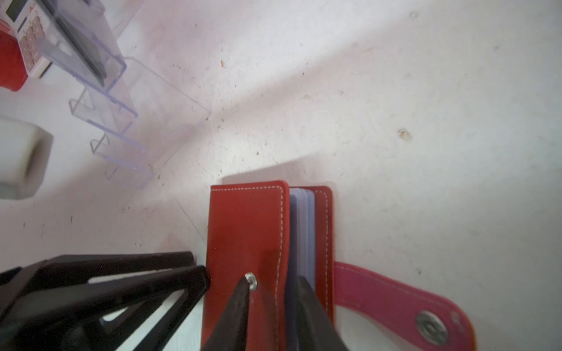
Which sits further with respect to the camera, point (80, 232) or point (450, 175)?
point (80, 232)

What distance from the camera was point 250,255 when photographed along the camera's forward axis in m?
0.109

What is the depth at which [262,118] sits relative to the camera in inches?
5.80

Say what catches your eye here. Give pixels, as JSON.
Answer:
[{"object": "snap stud", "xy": [252, 280]}]

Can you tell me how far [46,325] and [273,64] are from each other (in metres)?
0.176

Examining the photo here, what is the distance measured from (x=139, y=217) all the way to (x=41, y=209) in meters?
0.204

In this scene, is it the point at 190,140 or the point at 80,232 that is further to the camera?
the point at 80,232

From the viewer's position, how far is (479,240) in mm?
92

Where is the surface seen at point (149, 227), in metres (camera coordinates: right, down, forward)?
(-0.109, 0.045, 0.179)

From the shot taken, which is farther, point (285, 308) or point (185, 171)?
point (185, 171)

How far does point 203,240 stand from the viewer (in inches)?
6.03

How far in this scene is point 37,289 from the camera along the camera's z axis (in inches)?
3.92

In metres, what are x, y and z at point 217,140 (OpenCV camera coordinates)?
(-0.043, -0.027, 0.162)

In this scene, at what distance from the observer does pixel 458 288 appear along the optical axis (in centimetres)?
9.2

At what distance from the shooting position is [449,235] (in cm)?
9.6

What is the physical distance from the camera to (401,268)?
10.2 centimetres

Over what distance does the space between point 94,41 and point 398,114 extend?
0.165m

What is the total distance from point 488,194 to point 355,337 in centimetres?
9.4
